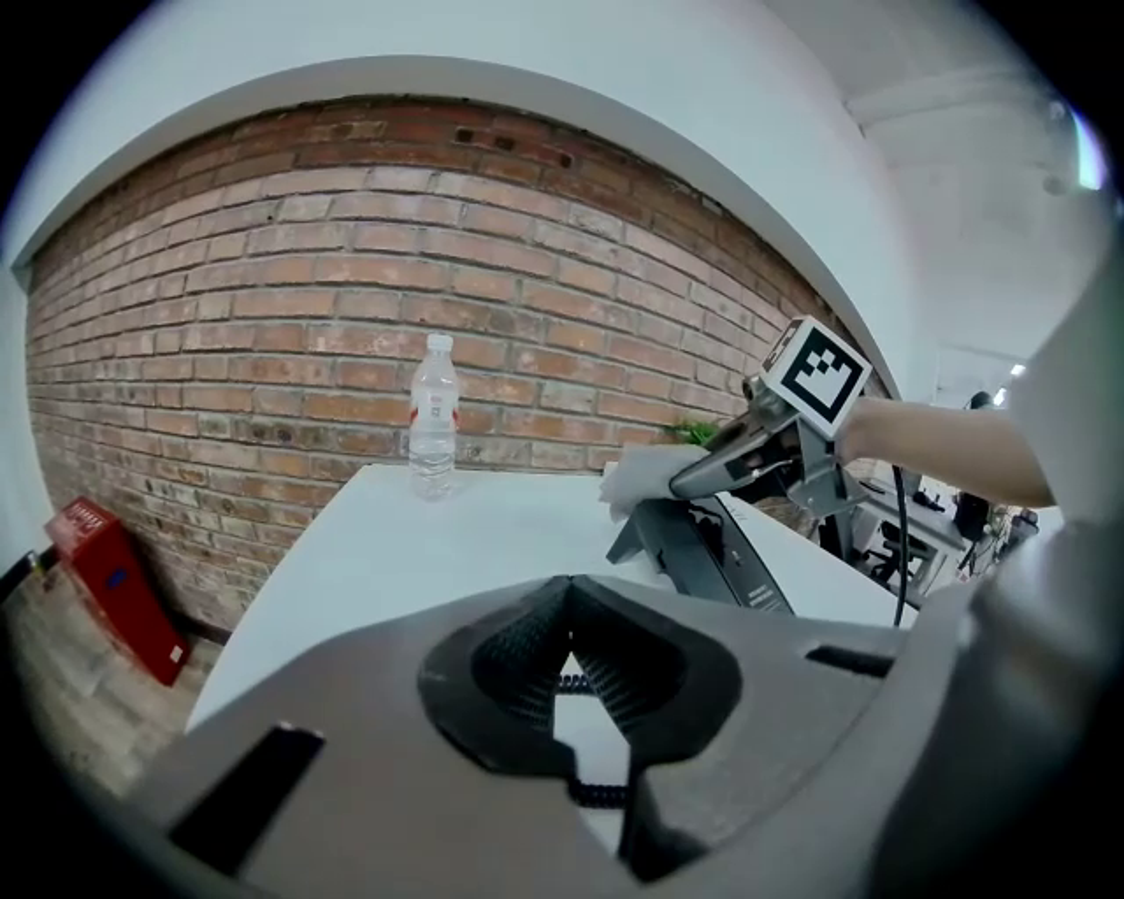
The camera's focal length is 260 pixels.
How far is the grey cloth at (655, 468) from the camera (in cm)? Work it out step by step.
Real span ≈ 11.4 cm
Edge pixels: (602, 492), (703, 448)
Span in pixels = √((703 − 602)² + (492 − 448)²) = 110 px
Depth = focal length × real span / span in pixels = 260 × 11.4 / 110 = 26.9 cm
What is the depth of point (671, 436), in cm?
61.5
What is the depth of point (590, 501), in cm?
45.9
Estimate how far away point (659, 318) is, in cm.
51.6
